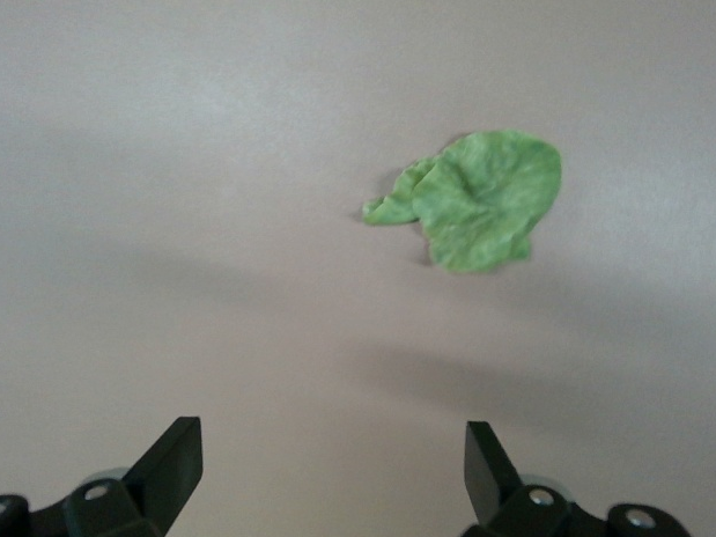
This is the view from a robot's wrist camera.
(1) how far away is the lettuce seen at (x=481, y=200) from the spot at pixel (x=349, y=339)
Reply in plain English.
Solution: Around 0.146 m.
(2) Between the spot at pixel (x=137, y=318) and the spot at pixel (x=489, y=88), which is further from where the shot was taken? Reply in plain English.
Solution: The spot at pixel (x=137, y=318) is further away.
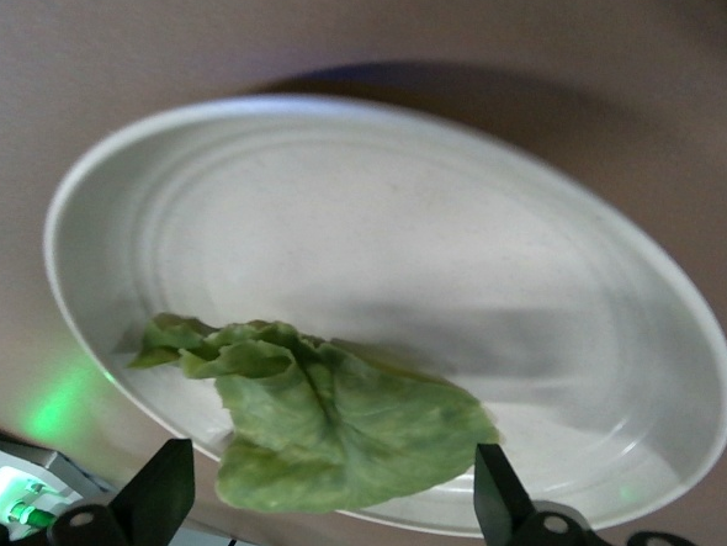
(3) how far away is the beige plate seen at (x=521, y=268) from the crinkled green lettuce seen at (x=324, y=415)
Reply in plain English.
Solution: Around 0.095 m.
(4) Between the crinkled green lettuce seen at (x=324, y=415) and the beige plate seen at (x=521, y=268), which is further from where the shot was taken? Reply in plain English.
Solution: The crinkled green lettuce is further away.
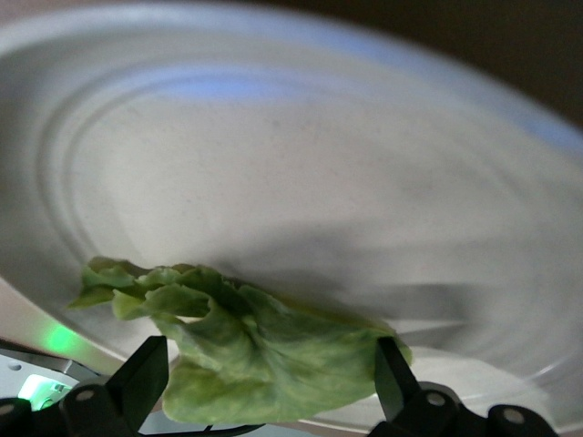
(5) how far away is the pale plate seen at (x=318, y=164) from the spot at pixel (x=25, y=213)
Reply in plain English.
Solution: Around 0.100 m.
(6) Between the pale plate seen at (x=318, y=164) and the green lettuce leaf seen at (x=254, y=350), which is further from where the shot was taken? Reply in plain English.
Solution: The green lettuce leaf is further away.
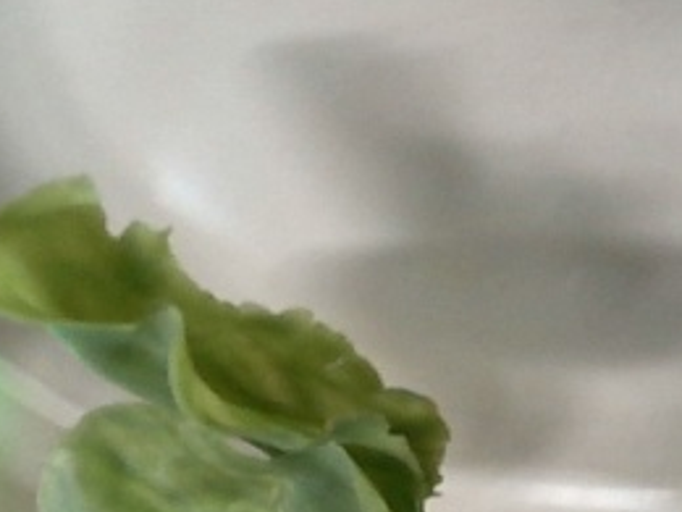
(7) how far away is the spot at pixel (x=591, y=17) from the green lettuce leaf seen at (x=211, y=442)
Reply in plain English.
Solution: Around 0.092 m.
